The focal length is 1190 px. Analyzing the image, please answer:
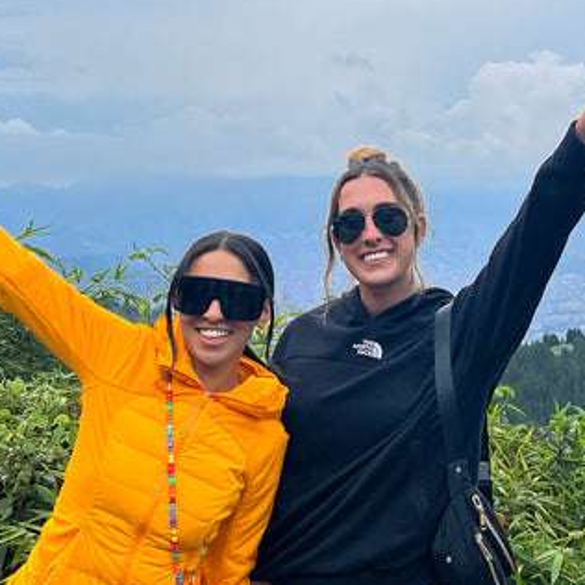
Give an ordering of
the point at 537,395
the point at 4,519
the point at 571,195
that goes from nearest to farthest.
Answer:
the point at 571,195 < the point at 4,519 < the point at 537,395

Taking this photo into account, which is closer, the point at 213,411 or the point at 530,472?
the point at 213,411

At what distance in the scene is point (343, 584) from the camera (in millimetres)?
2822

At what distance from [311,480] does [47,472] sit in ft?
5.57

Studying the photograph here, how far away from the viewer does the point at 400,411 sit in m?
2.81

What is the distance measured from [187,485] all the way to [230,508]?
0.37 ft

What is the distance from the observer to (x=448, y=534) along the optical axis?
9.03 feet

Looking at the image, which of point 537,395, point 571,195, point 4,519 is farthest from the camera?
point 537,395

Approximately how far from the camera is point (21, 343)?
635 cm

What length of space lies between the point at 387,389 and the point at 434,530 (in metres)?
0.35

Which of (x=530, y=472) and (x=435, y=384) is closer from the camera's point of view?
(x=435, y=384)

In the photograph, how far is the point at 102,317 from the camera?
9.86 ft

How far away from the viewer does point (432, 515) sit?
2.80 meters

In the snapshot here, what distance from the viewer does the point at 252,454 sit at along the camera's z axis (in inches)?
111

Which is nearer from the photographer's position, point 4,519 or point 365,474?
point 365,474

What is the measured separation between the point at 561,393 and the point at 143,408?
4.38 m

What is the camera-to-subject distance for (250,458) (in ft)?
9.27

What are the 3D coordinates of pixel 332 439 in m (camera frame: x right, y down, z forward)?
(0.10, 0.35, 2.88)

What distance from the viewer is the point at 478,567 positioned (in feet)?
8.91

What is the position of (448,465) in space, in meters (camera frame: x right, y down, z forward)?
(0.37, 0.41, 2.78)

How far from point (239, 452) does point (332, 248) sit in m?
0.63

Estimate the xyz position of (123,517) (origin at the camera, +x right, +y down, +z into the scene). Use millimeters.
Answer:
(-383, 514, 2779)

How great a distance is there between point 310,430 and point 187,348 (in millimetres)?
362
